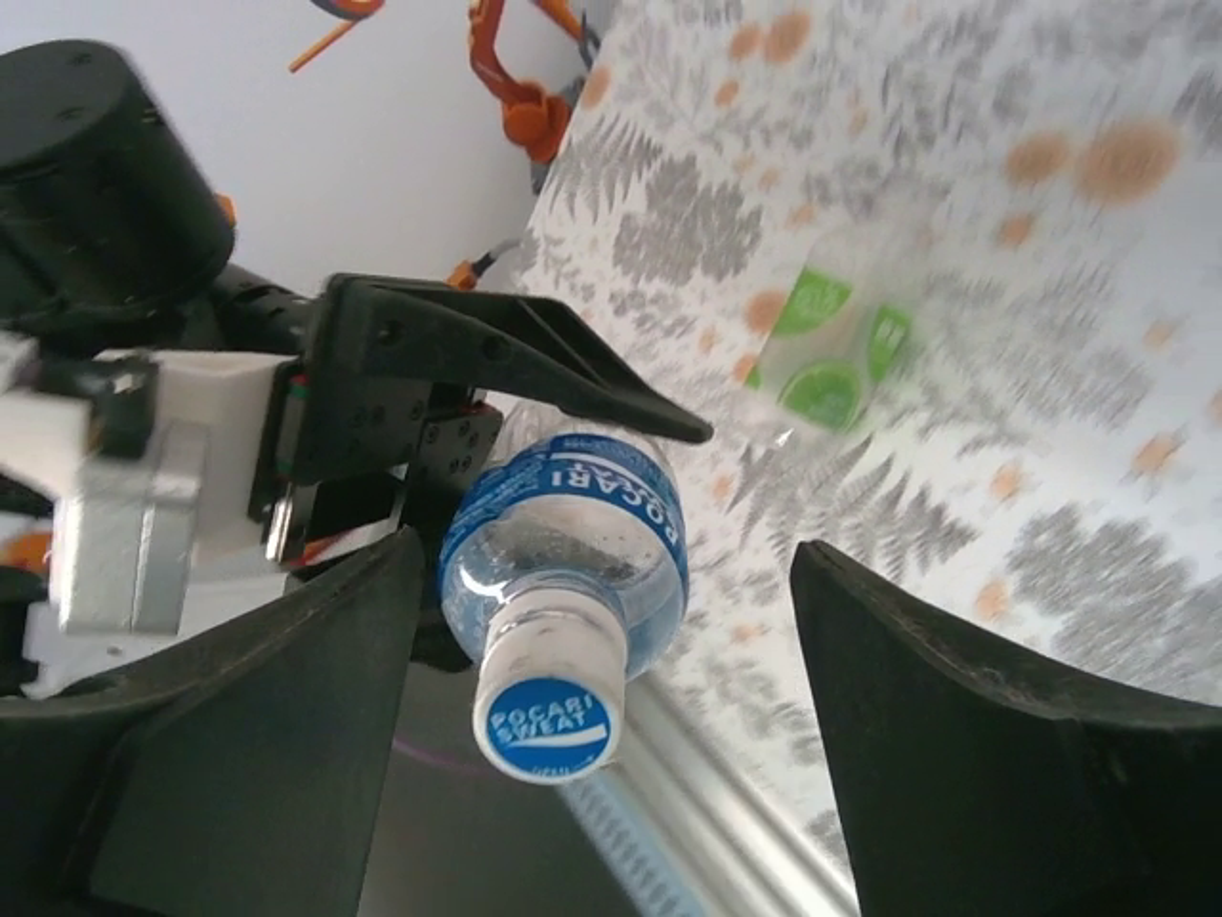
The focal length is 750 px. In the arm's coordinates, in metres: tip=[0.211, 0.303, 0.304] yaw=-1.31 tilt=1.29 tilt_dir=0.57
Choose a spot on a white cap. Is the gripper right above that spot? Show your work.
White cap: pixel (548, 692)
Going straight down, the gripper lands at: (1072, 623)
Offset right in the picture ≈ -0.009 m
Offset up in the picture ≈ -0.027 m
Picture right, in the arm's axes = (cos(yaw), sin(yaw)) = (cos(-1.31), sin(-1.31)) = (0.258, -0.966)
Picture up, in the arm's axes = (-sin(yaw), cos(yaw)) = (0.966, 0.258)
Move = offset right × picture right + offset up × picture up = -0.009 × (0.258, -0.966) + (-0.027) × (0.966, 0.258) = (-0.028, 0.002) m
Target = tip + move = (0.211, 0.303) + (-0.028, 0.002) = (0.183, 0.305) m
Length of the move = √((-0.028)² + 0.002²) = 0.028 m
Lined up (within 0.02 m)? 0.028 ≥ 0.02, so no
